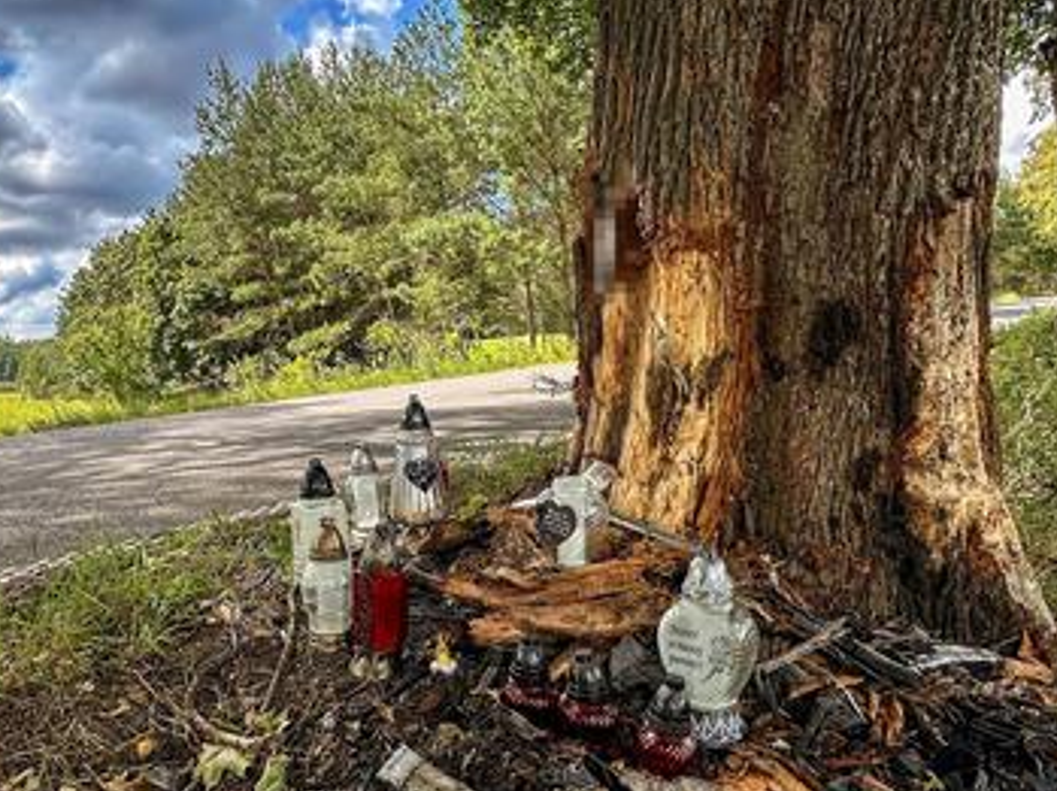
Find the distance between the red candle at (380,598) and the camera.
Answer: It's roughly 1.38 meters from the lens.
Determine the physical width of the plastic candle lantern at (710,650).
Answer: Close to 0.14 meters.
Quick check: width of the red candle at (380,598)?
Answer: Something like 0.08 meters.
